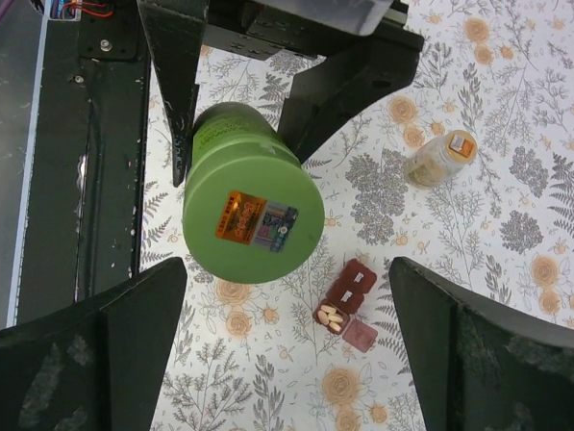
the spot at pixel <213, 221> depth (from camera) (centimeters):
12.7
line length the red pill box at <347, 305> to the spot at pixel <391, 400> (centimeters):
13.0
direct distance the spot at pixel <213, 221>–the spot at pixel <411, 338> (centimeters):
7.7
depth of the red pill box at <347, 305> (centimeters):
43.6
viewer distance to the spot at pixel <35, 205> (centimeters):
43.3
estimated depth of the spot at pixel <136, 287> (centimeters):
10.9
depth at the spot at pixel <391, 400> (centimeters):
44.5
camera proximity the spot at pixel <120, 8> vs the spot at pixel <411, 338>:
spot at pixel <411, 338>
